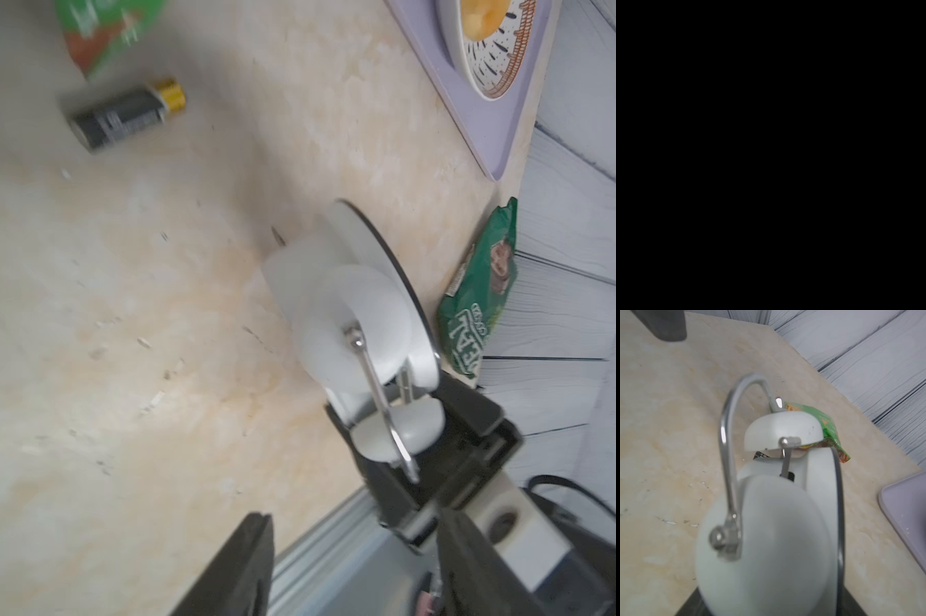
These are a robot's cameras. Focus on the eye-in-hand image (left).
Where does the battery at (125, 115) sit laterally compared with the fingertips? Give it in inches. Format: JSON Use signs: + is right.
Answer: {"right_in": -3.7}
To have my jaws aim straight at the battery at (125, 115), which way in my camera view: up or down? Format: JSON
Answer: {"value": "up"}
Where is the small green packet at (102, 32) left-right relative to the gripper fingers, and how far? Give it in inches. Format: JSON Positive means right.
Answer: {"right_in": -3.2}
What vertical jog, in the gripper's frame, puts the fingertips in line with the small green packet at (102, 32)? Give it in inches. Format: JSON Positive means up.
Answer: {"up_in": 4.6}
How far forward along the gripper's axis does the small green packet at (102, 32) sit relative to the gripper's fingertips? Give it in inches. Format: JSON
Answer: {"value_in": 3.2}
